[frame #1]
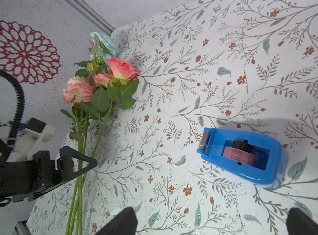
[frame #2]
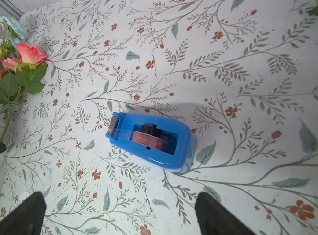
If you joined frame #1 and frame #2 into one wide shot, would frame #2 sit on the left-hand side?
No
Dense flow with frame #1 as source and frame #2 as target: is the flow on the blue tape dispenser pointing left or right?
Left
